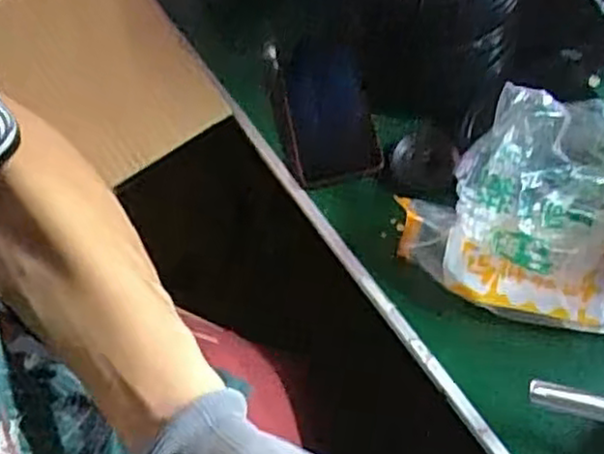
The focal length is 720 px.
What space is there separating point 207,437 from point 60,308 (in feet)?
0.351

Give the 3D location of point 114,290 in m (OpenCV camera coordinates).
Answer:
(-0.091, 0.031, 0.368)

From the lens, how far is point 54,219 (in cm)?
37.4

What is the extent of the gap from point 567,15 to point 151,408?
1.845 ft

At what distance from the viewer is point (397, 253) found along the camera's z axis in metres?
0.594

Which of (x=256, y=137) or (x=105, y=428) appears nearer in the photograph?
(x=105, y=428)

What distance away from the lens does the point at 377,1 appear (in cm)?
63.6

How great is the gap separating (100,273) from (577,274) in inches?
13.20

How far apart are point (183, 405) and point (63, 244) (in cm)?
10.1

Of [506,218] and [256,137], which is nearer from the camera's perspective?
[506,218]

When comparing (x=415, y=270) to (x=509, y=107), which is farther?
(x=415, y=270)

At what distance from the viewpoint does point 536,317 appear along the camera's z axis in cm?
53.6

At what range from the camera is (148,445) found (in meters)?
0.348

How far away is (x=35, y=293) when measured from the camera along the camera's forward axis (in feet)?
1.271

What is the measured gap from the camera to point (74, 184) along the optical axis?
1.291 feet

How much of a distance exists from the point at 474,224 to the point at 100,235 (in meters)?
0.256

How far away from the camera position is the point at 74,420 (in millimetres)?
455

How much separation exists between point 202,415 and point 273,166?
0.328 metres

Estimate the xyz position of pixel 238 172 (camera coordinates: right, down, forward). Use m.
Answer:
(-0.055, -0.048, 0.644)

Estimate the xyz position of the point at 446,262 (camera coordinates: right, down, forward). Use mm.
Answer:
(112, 27, 543)

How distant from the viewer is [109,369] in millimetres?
365

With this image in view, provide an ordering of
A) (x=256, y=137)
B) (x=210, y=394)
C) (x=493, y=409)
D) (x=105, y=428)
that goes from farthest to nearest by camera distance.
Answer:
1. (x=256, y=137)
2. (x=493, y=409)
3. (x=105, y=428)
4. (x=210, y=394)

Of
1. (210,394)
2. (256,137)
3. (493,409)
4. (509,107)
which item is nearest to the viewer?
(210,394)
